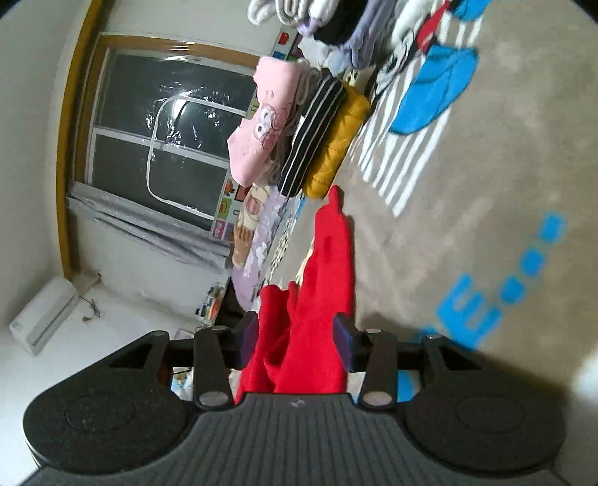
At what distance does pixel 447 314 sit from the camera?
9.9 cm

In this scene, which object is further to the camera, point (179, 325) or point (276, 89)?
point (179, 325)

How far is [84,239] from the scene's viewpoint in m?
2.025

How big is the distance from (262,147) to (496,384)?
39.4cm

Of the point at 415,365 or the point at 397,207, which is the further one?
the point at 397,207

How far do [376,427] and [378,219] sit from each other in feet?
0.569

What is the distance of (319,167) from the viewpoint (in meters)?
0.409

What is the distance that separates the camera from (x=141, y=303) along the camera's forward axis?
2.284m

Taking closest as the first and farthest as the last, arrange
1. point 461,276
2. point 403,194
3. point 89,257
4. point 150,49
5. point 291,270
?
point 461,276 → point 403,194 → point 291,270 → point 150,49 → point 89,257

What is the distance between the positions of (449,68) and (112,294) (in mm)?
2834

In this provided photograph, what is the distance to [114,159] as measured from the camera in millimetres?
1728

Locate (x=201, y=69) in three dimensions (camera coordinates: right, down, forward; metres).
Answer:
(-0.612, -1.183, 1.452)

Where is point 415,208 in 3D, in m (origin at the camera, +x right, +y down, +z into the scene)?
(0.071, -0.026, 0.152)

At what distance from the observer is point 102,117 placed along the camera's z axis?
5.199 feet

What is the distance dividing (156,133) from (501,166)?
203.2 cm

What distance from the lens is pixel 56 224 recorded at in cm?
171.1

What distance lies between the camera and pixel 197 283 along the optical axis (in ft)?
7.117

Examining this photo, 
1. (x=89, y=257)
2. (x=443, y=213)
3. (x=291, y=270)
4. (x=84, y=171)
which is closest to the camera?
(x=443, y=213)

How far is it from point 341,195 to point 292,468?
327mm

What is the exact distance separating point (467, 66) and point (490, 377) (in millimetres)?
165

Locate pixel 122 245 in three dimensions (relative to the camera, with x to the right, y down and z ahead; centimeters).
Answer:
(-146.4, -5.3, 203.1)

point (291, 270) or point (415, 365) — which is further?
point (291, 270)

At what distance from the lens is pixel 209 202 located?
186.2 cm
